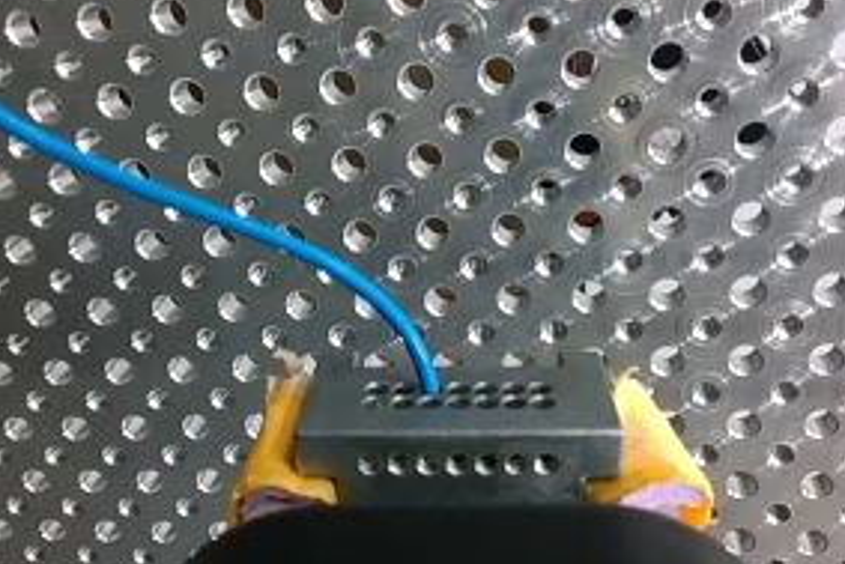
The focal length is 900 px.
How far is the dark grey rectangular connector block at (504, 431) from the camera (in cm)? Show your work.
Physical size ≈ 4.0 cm
Endpoints: (298, 442), (620, 426)
Size in pixels = √((620 - 298)² + (442 - 426)²) = 322 px
Depth = focal length · physical size / size in pixels = 900 · 4.0 / 322 = 11.2 cm
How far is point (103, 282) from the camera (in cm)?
25.9
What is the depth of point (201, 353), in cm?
26.5
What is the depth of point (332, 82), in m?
0.229
